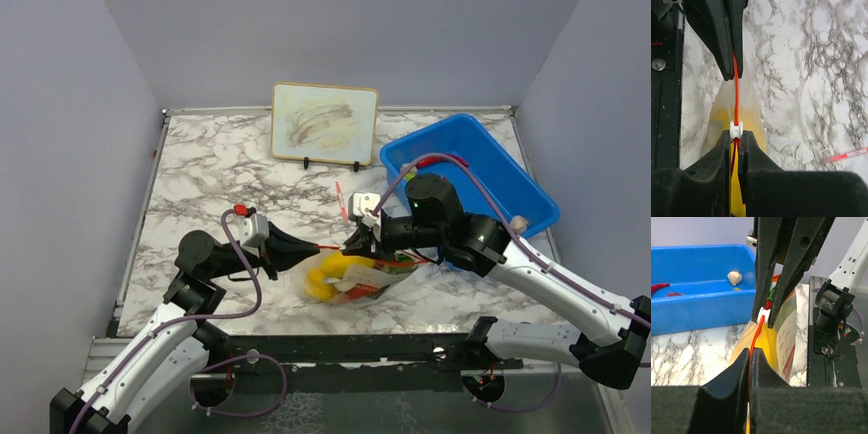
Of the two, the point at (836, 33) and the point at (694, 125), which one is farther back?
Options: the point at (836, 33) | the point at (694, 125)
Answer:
the point at (836, 33)
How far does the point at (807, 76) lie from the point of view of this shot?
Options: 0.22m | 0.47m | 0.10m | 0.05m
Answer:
0.47m
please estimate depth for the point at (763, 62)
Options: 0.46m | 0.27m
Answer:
0.46m
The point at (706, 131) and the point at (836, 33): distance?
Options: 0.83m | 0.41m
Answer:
0.41m
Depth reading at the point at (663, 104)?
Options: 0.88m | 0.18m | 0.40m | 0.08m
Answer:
0.40m
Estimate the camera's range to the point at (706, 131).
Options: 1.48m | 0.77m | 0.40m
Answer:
0.40m
